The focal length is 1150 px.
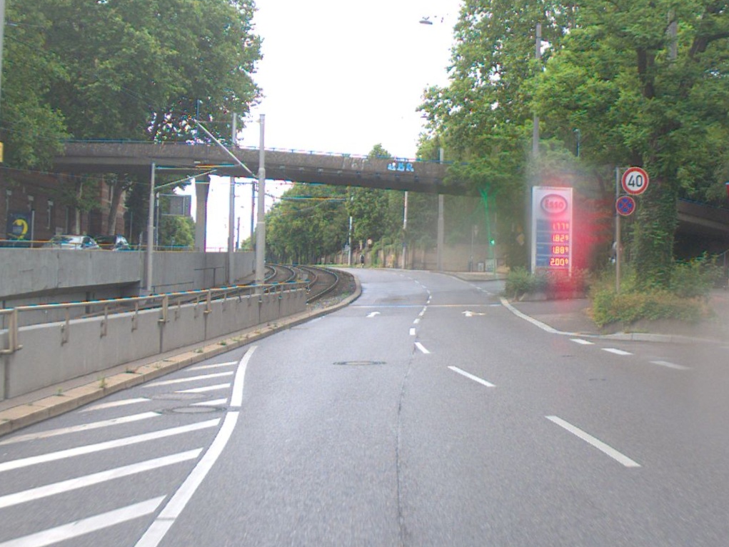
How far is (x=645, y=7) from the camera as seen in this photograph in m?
23.6

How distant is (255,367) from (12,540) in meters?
11.4

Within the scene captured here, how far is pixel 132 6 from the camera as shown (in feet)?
221

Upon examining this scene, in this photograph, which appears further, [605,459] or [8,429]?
[8,429]

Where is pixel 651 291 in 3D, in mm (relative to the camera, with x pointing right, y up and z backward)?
(6542, -389, -26006)

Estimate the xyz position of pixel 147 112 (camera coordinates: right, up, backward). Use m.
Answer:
(-12.98, 9.20, -69.56)

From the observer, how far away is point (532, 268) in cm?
5182

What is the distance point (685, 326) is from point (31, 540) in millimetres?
18384

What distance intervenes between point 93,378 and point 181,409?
2.51m

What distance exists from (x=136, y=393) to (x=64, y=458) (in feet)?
15.9

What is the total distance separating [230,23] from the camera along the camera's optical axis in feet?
258

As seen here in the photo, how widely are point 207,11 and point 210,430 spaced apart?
66.0 m

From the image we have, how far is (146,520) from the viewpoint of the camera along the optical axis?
22.6 ft

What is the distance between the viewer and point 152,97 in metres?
73.0

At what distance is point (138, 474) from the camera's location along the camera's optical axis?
28.2 ft

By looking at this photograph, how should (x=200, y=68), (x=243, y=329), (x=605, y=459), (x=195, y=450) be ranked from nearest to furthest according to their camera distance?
(x=605, y=459) < (x=195, y=450) < (x=243, y=329) < (x=200, y=68)

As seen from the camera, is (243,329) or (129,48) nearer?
(243,329)

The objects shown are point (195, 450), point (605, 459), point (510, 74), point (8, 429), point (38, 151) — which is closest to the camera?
point (605, 459)

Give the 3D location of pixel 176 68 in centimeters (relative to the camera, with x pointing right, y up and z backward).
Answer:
(-1239, 1287, -7622)

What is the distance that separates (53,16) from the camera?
2642 inches

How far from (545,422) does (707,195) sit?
5464 cm

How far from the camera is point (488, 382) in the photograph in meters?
15.1

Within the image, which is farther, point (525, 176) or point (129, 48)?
point (129, 48)
